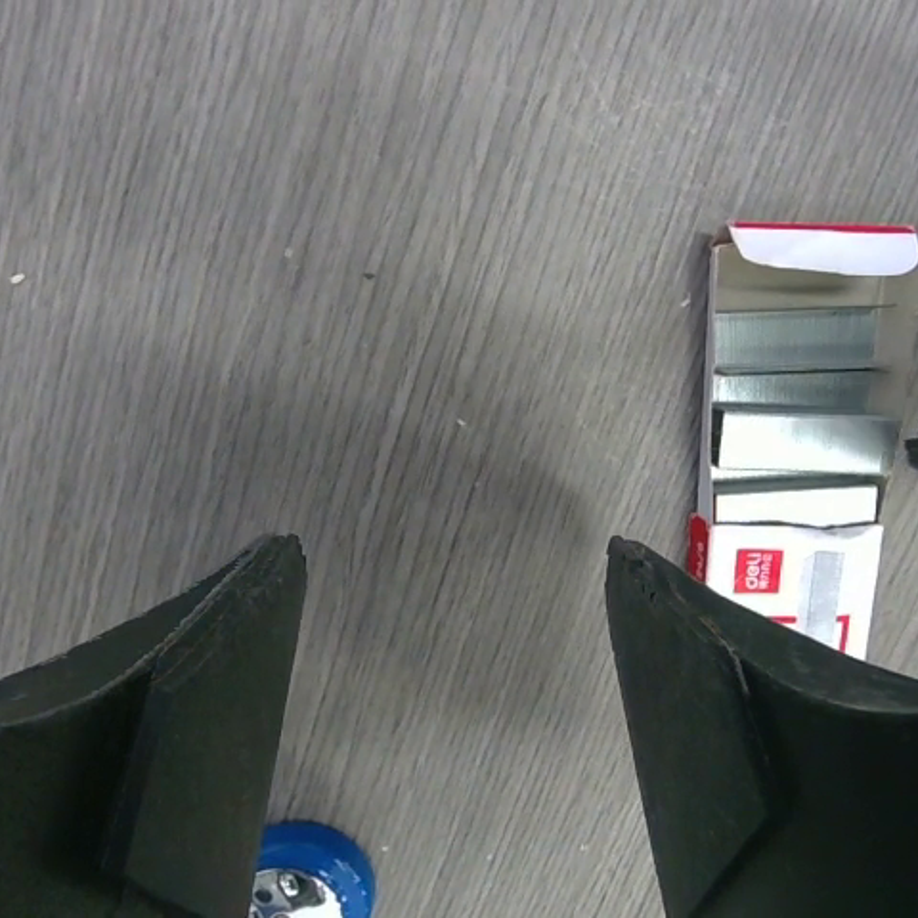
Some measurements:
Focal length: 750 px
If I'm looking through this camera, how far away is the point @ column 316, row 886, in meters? 0.172 metres.
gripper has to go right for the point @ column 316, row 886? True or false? False.
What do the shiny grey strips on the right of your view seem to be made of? Metal
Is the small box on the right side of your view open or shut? The box is open, with its contents showing.
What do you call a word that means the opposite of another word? An antonym
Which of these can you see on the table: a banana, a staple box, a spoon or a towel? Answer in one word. Box
